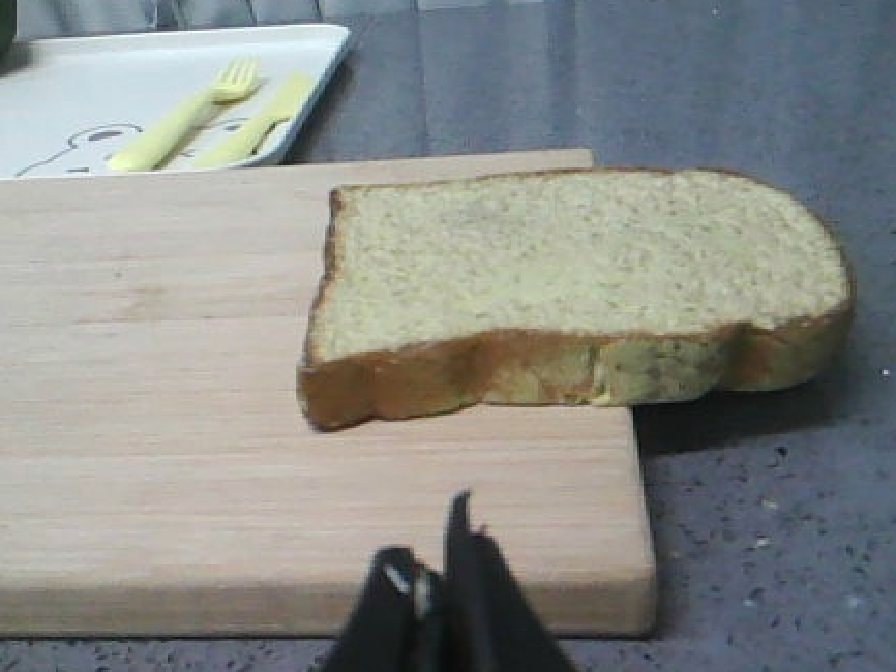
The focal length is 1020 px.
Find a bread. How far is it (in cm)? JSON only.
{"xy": [561, 284], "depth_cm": 26.6}
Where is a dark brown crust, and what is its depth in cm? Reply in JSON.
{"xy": [497, 367], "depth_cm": 24.7}
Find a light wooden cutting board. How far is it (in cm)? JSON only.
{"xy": [38, 429], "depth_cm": 25.8}
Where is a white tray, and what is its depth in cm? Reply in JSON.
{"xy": [65, 102], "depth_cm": 57.6}
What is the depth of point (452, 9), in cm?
73.2
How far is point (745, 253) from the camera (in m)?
0.276
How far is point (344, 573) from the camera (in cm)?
20.3
